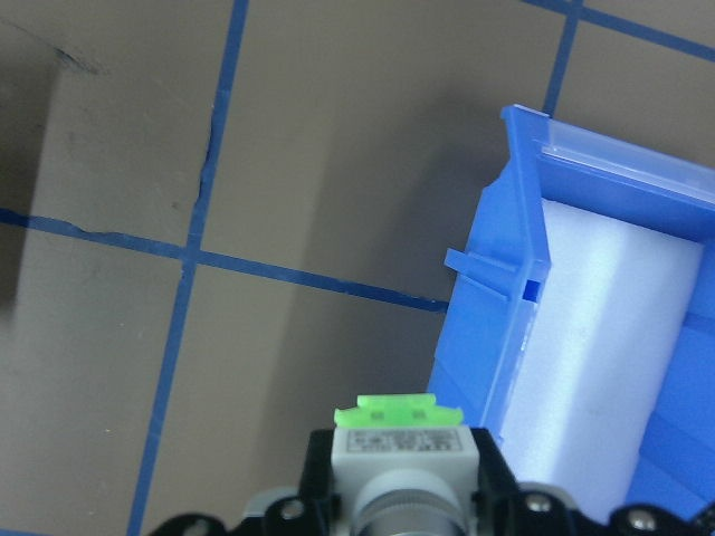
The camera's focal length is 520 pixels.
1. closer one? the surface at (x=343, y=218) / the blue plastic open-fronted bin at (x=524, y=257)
the blue plastic open-fronted bin at (x=524, y=257)
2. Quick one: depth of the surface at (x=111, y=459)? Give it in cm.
38.8 cm
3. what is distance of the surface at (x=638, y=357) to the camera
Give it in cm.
40.6 cm
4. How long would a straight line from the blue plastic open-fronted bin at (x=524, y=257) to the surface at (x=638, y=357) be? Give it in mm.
206 mm
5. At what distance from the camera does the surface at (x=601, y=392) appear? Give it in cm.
40.6 cm
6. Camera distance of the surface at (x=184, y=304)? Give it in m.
0.378 m
